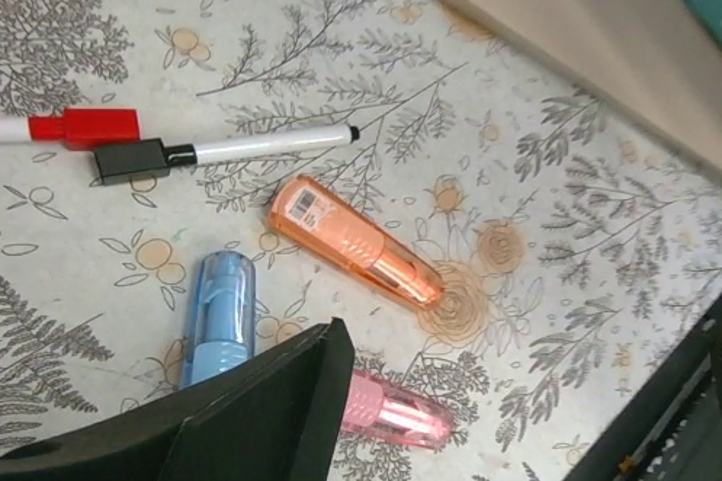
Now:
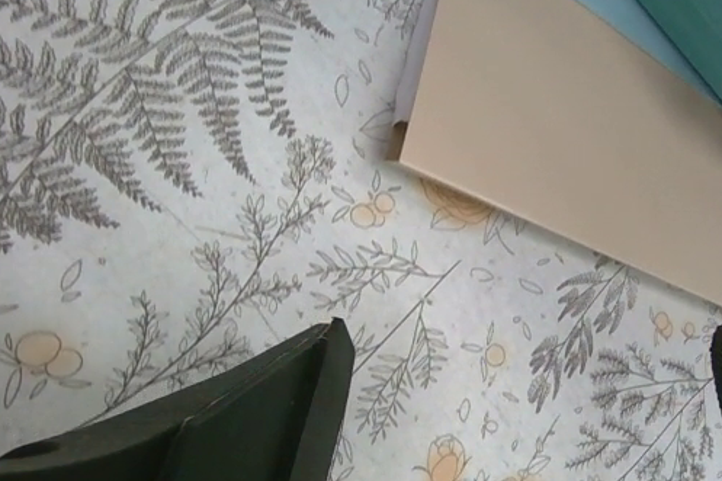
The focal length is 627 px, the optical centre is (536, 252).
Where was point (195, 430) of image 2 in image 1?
on the gripper
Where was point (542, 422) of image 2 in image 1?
[524, 189]
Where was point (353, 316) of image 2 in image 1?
[387, 76]
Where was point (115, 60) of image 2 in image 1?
out of view
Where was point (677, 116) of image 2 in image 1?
[647, 2]
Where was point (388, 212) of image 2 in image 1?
[417, 17]
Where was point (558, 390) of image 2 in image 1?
[538, 171]
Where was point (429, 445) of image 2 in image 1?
[437, 177]
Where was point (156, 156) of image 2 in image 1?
out of view
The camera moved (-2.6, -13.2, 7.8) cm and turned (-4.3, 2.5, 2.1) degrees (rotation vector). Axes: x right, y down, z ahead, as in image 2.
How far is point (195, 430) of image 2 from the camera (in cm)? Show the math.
Same point in image 1: it moves with the camera, so can't triangulate
Depth ≈ 8.3 cm
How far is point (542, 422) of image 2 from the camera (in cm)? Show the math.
Same point in image 1: (524, 189)
Lens distortion: small
Without the rotation = (524, 189) rotated by (4.3, -2.5, -2.1) degrees = (493, 142)
Shift in y = 142 - 422 = -280 px
Pixels from centre = 142 - 252 = -110 px
Depth = (focal length · move down - pixels from centre · move ahead) / shift = (627 · (-13.2) - (-110) · 7.8) / (-280) = (-8276.4 - (-858)) / (-280) = -7418.4 / (-280) = 26.5 cm
